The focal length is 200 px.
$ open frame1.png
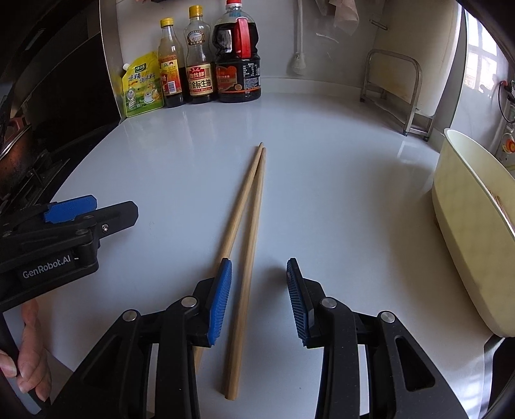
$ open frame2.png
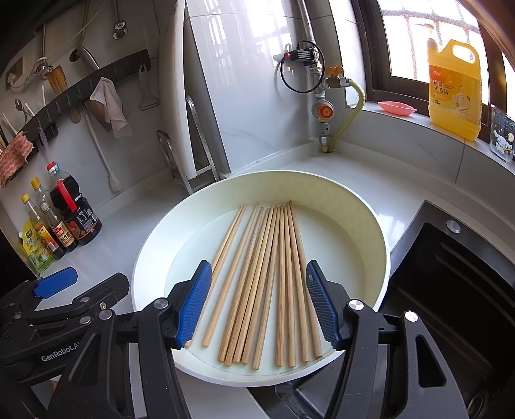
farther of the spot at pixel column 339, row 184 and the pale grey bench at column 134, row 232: the pale grey bench at column 134, row 232
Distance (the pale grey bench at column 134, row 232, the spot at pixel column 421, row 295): 61.1 cm
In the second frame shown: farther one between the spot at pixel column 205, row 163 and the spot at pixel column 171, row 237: the spot at pixel column 205, row 163
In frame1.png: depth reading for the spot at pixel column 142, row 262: 13.5 cm
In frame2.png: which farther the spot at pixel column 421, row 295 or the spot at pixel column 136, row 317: the spot at pixel column 421, row 295
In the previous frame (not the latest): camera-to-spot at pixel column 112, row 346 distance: 4.7 cm
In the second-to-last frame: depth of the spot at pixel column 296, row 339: 10.0 cm
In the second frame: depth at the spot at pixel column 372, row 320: 6.4 cm
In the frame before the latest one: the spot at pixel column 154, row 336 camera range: 6.3 cm
